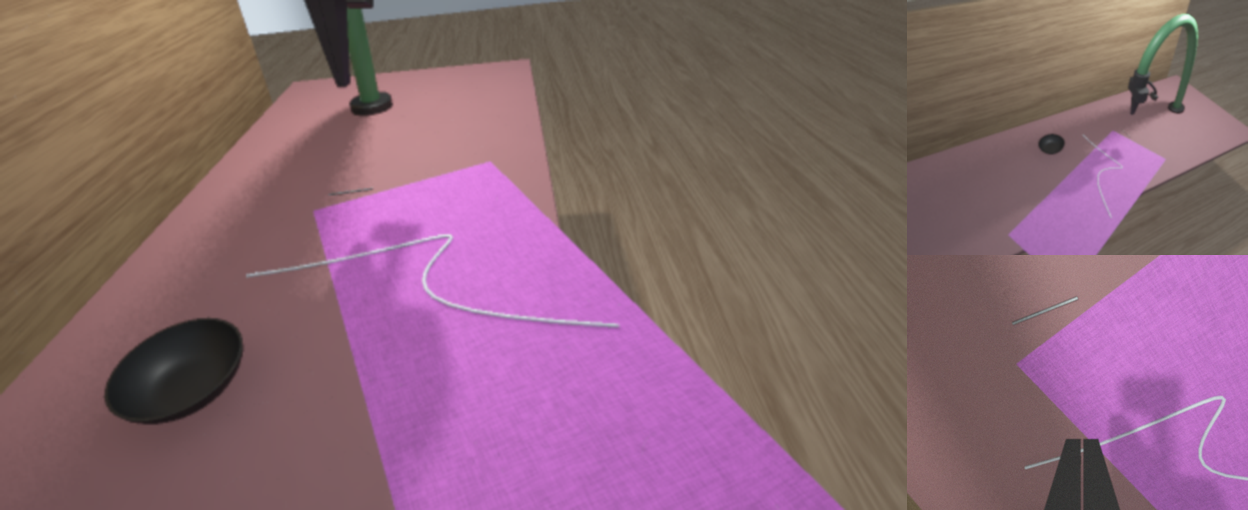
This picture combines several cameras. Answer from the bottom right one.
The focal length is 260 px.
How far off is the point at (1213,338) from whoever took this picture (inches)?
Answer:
9.9 in
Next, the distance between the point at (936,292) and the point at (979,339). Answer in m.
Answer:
0.056 m
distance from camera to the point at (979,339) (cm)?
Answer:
26.4 cm
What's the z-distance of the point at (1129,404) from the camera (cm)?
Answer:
29.4 cm
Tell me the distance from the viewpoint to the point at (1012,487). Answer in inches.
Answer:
14.8 in
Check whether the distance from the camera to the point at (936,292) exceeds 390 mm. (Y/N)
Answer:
N
